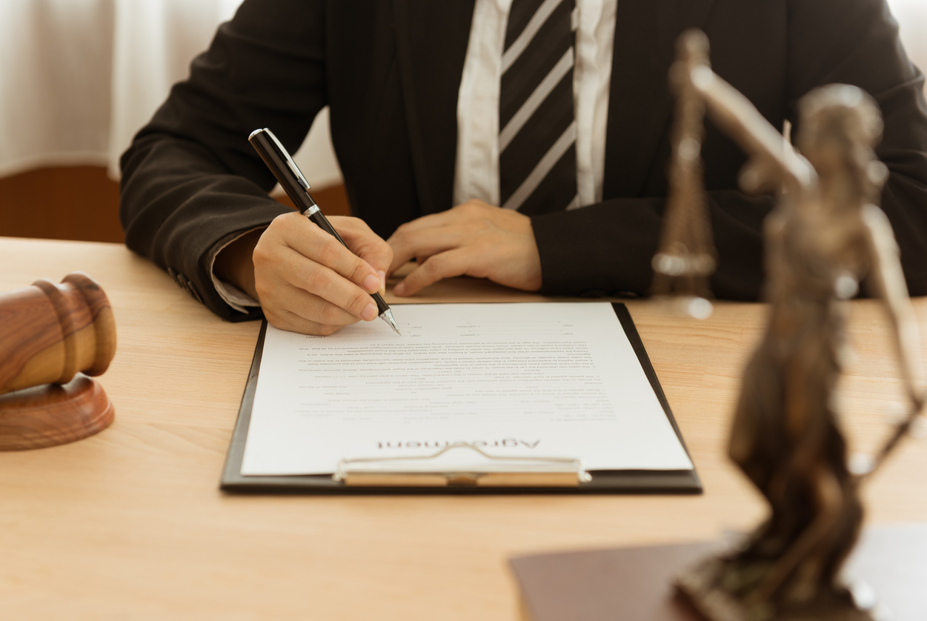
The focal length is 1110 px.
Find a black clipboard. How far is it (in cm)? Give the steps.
Location: (339, 487)
Edge pixels: (227, 458), (687, 450)
Size in pixels = √((687 − 227)² + (458 − 450)²) = 460 px
Physical size ≈ 20.9 cm
Depth = focal length × physical size ÷ size in pixels = 1110 × 20.9 ÷ 460 = 50.4 cm
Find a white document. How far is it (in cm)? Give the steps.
Location: (460, 391)
Edge pixels: (256, 395), (649, 387)
Size in pixels = √((649 − 256)² + (395 − 387)²) = 393 px
Physical size ≈ 20.3 cm
Depth = focal length × physical size ÷ size in pixels = 1110 × 20.3 ÷ 393 = 57.3 cm
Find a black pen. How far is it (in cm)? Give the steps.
Location: (301, 196)
Edge pixels: (255, 130), (401, 333)
Size in pixels = √((401 − 255)² + (333 − 130)²) = 250 px
Physical size ≈ 14.9 cm
Depth = focal length × physical size ÷ size in pixels = 1110 × 14.9 ÷ 250 = 66.2 cm
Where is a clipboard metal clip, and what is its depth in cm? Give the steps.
Location: (462, 472)
Edge pixels: (336, 470), (591, 477)
Size in pixels = √((591 − 336)² + (477 − 470)²) = 255 px
Physical size ≈ 11.6 cm
Depth = focal length × physical size ÷ size in pixels = 1110 × 11.6 ÷ 255 = 50.5 cm
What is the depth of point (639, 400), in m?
0.57
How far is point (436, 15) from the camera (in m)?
0.88
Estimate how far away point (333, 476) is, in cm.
50.8
